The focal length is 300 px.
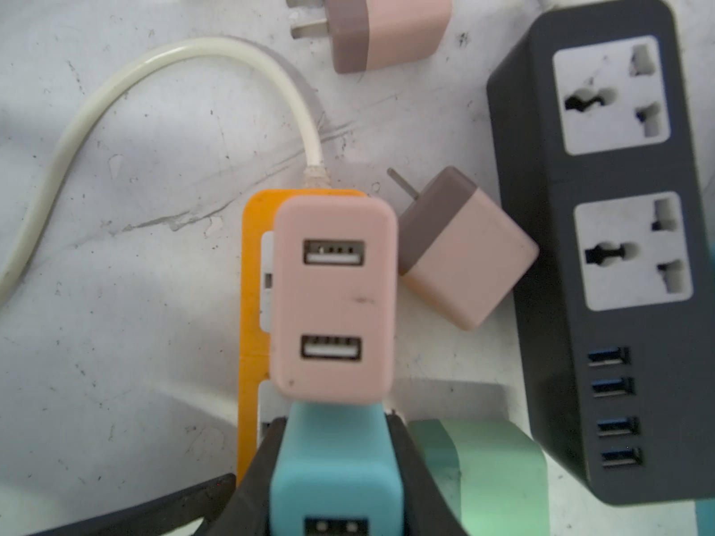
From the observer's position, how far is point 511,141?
12.4 cm

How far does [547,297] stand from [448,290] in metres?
0.04

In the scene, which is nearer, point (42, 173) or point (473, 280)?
point (473, 280)

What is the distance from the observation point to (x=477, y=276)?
0.367 ft

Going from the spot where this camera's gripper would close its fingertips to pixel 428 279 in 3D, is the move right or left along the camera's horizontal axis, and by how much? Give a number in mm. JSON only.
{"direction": "right", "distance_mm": 34}

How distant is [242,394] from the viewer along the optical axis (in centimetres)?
10.6

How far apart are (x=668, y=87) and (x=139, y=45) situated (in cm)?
21.4

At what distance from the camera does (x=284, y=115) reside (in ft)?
0.44

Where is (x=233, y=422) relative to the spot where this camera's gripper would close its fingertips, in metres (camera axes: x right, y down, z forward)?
(-0.048, 0.018, 0.041)

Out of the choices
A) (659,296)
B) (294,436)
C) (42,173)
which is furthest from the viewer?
(42,173)

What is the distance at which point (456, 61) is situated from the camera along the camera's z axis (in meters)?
0.14

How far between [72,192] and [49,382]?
8.6 centimetres

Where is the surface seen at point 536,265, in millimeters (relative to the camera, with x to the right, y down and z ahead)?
(67, -1, 119)

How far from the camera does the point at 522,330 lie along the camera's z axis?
0.13 meters

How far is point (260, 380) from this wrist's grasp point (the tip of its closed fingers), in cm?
3.0

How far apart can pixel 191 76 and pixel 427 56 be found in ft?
0.36

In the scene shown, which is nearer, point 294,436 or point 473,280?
point 294,436

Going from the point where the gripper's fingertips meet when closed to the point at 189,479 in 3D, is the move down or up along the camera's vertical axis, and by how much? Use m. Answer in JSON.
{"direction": "down", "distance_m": 0.044}

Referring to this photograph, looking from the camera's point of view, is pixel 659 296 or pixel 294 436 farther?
pixel 659 296

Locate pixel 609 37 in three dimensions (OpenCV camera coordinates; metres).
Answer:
(0.084, -0.073, 0.107)

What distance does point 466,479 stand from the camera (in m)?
0.11

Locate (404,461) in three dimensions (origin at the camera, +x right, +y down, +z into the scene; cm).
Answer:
(1.1, 4.3, 7.4)

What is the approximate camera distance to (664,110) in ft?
0.35

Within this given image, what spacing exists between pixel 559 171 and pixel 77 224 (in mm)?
204

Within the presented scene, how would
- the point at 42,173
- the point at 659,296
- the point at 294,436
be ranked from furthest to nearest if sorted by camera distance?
the point at 42,173 → the point at 659,296 → the point at 294,436

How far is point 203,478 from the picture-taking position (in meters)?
0.14

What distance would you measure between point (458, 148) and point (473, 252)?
52mm
